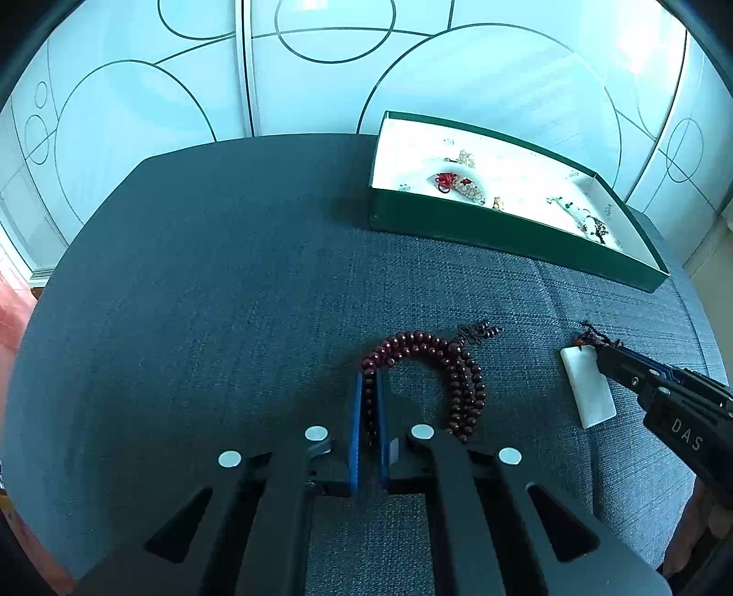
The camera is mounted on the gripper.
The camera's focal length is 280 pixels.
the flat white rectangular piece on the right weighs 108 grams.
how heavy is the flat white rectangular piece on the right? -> 108 grams
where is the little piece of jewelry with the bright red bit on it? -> it's in the open box at the back of the table.
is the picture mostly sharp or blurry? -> sharp
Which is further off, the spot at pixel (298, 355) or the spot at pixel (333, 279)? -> I think the spot at pixel (333, 279).
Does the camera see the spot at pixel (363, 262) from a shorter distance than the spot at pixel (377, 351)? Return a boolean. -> False
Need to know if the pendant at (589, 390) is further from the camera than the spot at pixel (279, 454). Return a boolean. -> True
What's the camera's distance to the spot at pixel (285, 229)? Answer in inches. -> The spot at pixel (285, 229) sits about 7.5 inches away.
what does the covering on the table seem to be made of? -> it looks like a woven fabric.
